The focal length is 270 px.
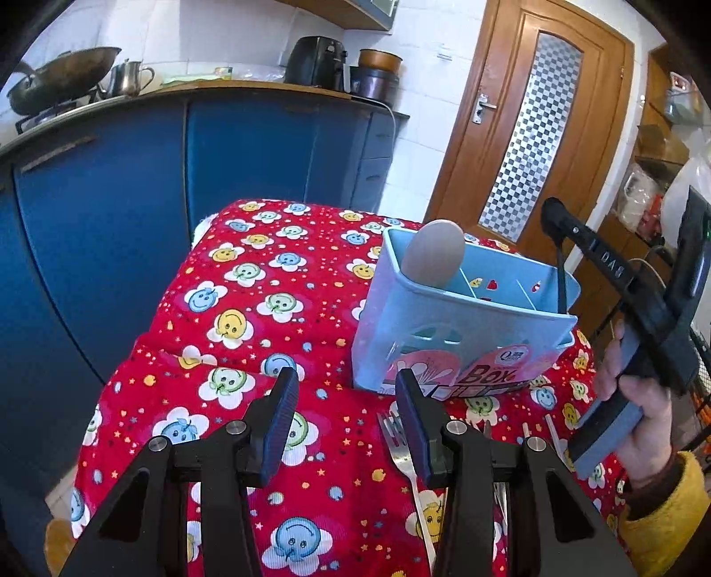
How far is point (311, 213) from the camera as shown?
1.334 feet

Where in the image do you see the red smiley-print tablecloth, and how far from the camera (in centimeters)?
[249,311], 23.2 centimeters

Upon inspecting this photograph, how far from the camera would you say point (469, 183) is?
1279 mm

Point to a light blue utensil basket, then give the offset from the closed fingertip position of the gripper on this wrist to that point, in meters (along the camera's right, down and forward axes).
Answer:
(445, 337), offset (0.056, -0.015, 0.023)

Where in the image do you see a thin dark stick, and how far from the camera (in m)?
(562, 284), 0.186 m

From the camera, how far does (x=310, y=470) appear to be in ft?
0.48

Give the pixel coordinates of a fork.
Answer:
[402,444]

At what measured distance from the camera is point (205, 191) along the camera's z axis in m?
0.55

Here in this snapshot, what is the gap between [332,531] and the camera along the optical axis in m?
0.12

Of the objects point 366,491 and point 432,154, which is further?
point 432,154

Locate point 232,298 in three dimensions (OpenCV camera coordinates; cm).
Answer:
(-10.8, -0.5, 23.7)

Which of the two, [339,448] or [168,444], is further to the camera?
[339,448]

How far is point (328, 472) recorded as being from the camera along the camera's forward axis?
5.81 inches

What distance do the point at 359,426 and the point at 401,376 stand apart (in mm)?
88

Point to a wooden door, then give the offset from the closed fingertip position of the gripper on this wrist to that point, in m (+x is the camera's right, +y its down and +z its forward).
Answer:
(529, 133), offset (0.914, -0.901, 0.838)

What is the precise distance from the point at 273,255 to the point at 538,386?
1.092 ft

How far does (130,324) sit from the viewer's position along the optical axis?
0.52m

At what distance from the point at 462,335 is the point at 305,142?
833 mm

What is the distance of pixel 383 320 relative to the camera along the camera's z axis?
159 mm

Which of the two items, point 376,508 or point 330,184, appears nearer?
point 376,508

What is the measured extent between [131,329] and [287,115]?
70.5 centimetres

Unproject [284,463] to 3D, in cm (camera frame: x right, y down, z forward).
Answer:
(-4.1, 9.9, 14.6)
